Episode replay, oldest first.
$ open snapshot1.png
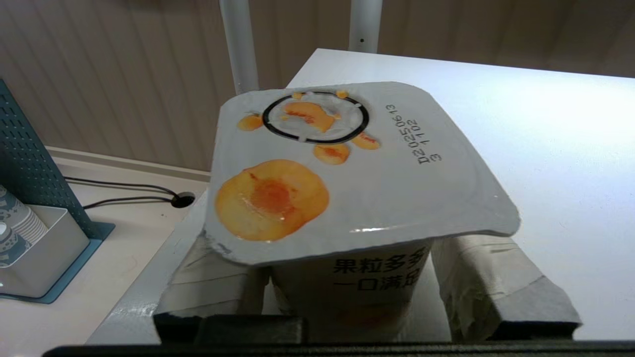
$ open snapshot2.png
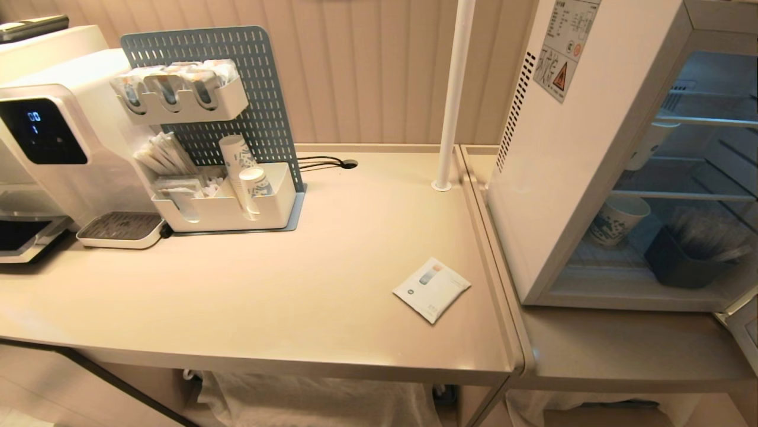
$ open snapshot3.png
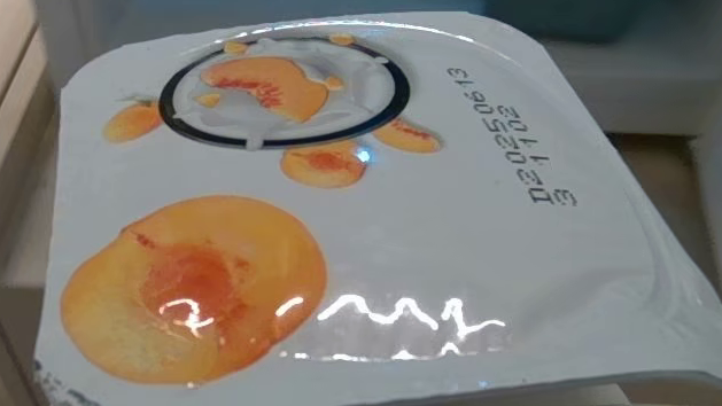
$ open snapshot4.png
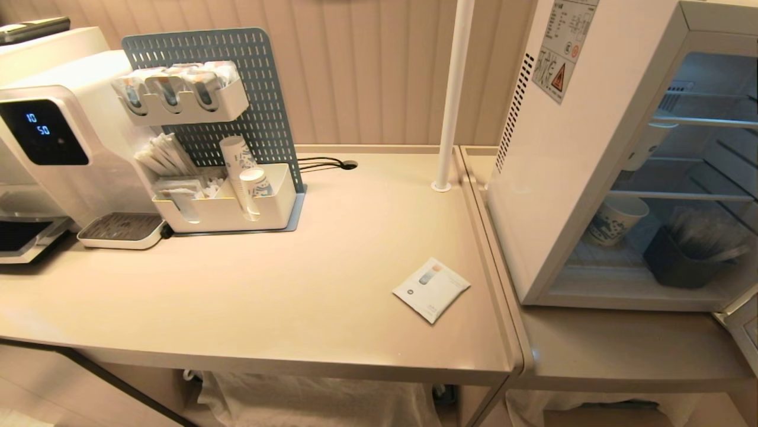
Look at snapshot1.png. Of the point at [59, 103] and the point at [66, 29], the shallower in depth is the point at [66, 29].
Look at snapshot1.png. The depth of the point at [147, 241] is 71.2 centimeters.
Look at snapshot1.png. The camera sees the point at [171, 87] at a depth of 69.0 centimeters.
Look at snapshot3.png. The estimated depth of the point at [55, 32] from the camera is 36.5 centimeters.
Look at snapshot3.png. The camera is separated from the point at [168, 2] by 40.9 centimeters.
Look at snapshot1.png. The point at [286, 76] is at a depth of 61.5 centimeters.
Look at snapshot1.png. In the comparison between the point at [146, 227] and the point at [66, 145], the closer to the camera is the point at [146, 227].
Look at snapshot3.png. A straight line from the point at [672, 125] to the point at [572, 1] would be 9.1 centimeters long.
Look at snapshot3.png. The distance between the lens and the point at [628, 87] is 40.5 centimeters.
